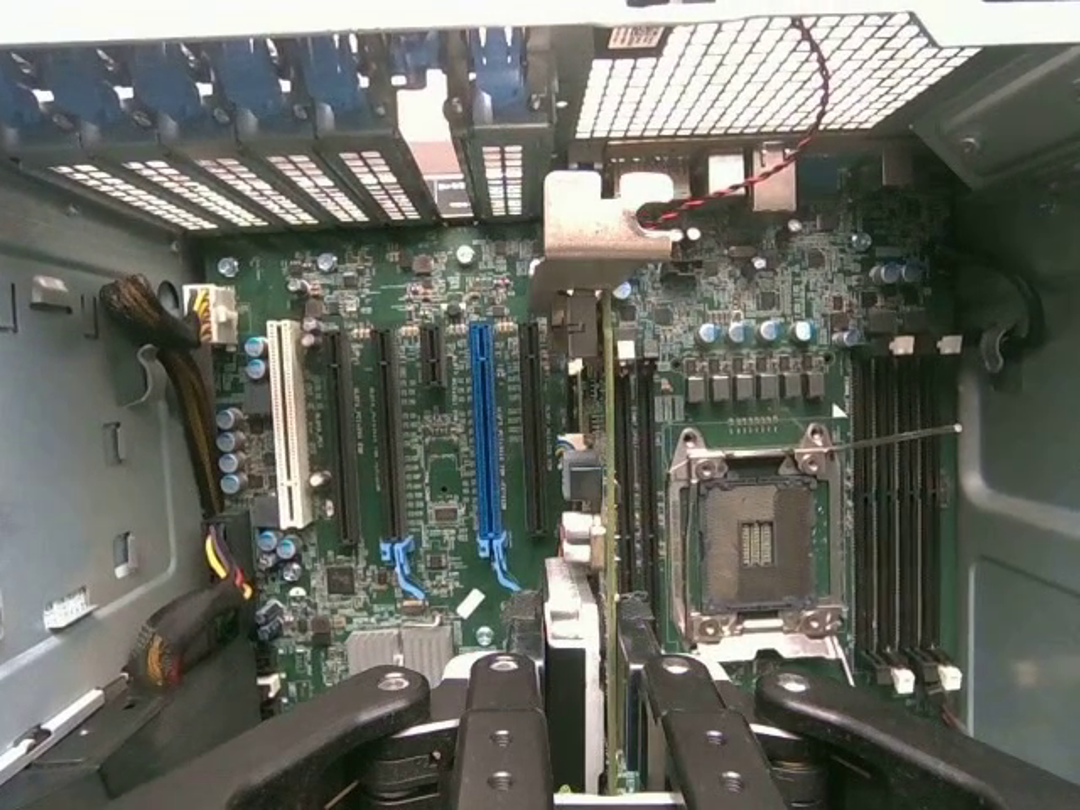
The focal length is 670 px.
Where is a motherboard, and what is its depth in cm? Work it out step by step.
Location: (414, 437)
Edge pixels: (220, 463), (936, 424)
Size in pixels = √((936 − 220)² + (463 − 424)²) = 717 px
Real size ≈ 30.7 cm
Depth = focal length × real size / size in pixels = 670 × 30.7 / 717 = 28.7 cm
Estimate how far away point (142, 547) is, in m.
0.238
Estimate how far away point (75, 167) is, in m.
0.184
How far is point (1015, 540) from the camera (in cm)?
26.3
